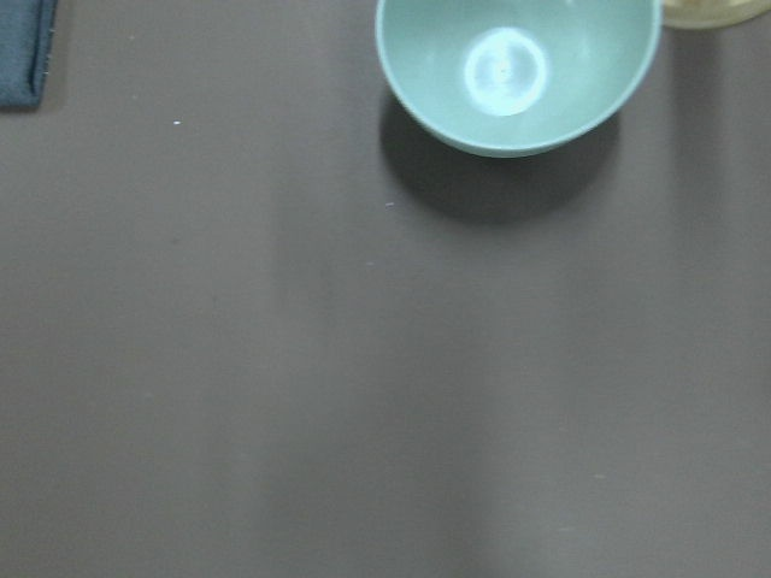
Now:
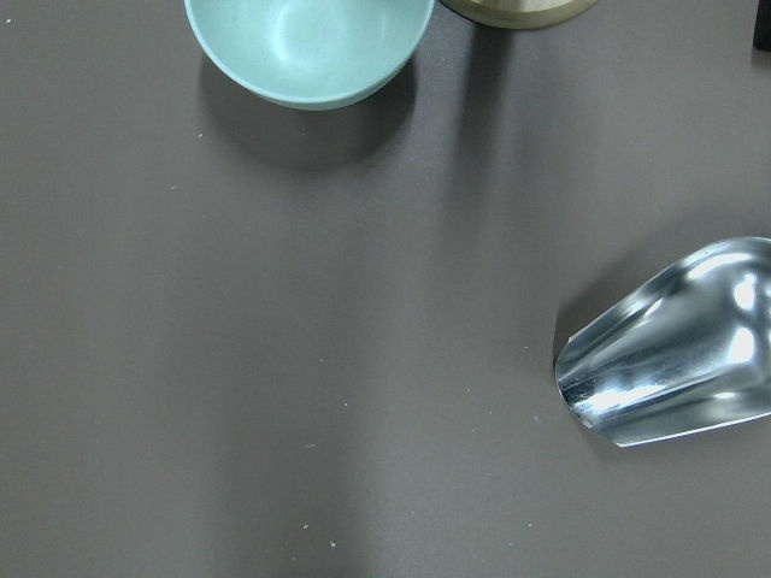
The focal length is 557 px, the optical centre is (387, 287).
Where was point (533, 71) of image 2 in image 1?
[748, 68]
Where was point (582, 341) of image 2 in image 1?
out of view
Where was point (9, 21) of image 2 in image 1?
[177, 122]
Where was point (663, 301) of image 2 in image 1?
out of view
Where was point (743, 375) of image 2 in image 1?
out of view
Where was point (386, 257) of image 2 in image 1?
[620, 301]
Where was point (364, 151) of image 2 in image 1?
[572, 188]
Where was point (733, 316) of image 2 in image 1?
out of view
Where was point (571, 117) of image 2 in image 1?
out of view
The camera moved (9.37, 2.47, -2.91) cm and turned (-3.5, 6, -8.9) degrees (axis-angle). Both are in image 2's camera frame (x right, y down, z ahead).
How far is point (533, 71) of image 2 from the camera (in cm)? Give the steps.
Same point in image 1: (748, 68)
Lens distortion: small
Without the rotation = (748, 68) rotated by (3.5, -6, 8.9) degrees = (707, 95)
Disparity in x = 707 - 533 = 174 px
Pixels from centre = 707 - 387 = 320 px
Depth = (focal length * move right - pixels from centre * move ahead) / disparity = (557 * 9.37 - 320 * (-2.91)) / 174 = (5219.09 - (-931.2)) / 174 = 6150.29 / 174 = 35.3 cm
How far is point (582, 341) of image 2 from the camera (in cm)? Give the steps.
Same point in image 1: out of view, so can't triangulate
Depth by eye: about 32.0 cm
